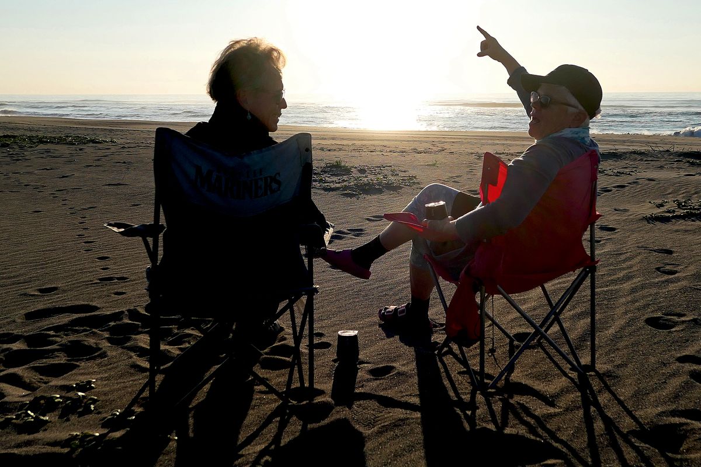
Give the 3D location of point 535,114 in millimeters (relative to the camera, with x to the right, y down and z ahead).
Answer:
(977, -628, 2879)

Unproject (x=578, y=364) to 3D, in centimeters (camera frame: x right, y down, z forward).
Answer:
(129, 74, 309)

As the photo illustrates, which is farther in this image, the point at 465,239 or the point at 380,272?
the point at 380,272

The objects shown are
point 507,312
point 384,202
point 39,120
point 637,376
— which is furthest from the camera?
point 39,120

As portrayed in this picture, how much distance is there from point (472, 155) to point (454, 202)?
11246 mm

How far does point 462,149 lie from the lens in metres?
16.4

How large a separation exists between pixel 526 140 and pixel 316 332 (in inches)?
693

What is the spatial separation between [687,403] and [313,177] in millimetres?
8438

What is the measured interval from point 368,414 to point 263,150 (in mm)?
1504

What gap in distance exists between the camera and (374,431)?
108 inches

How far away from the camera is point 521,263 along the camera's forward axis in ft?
9.20

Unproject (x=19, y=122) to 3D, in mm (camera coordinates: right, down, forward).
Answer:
(-18218, -6126, 29984)

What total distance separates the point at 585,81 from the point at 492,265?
1.03 metres

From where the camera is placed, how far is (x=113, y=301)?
4.47m

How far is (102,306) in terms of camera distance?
433 centimetres

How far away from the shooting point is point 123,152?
14.1 metres

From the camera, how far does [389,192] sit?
30.6 ft

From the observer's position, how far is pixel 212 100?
3.15m

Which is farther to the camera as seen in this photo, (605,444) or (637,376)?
(637,376)

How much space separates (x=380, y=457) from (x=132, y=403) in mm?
1403

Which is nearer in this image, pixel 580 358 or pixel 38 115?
pixel 580 358

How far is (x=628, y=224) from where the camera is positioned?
6715mm

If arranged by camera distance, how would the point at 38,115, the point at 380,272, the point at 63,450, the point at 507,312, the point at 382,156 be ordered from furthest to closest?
the point at 38,115, the point at 382,156, the point at 380,272, the point at 507,312, the point at 63,450
